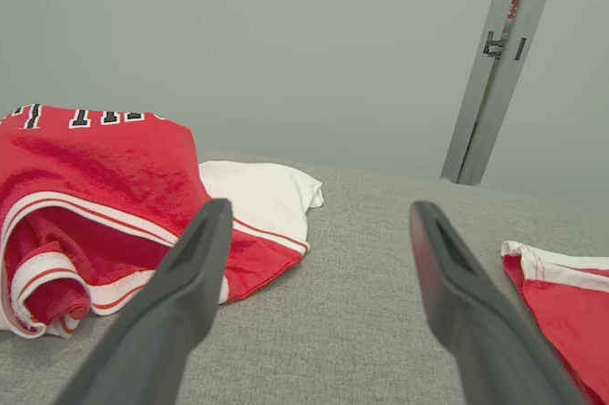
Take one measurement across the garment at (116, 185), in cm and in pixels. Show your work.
Real span ≈ 13.4 cm
Edge pixels: (106, 314), (123, 112)
Span in the image = √((123 - 106)² + (314 - 112)²) = 203 px
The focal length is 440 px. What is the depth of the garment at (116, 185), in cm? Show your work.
Distance = focal length · real span / span in the image = 440 · 13.4 / 203 = 29.0 cm
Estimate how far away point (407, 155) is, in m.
0.796
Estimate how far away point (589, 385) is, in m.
0.233
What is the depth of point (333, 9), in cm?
69.3
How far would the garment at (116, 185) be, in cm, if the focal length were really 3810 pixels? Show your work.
Distance = focal length · real span / span in the image = 3810 · 13.4 / 203 = 251.5 cm
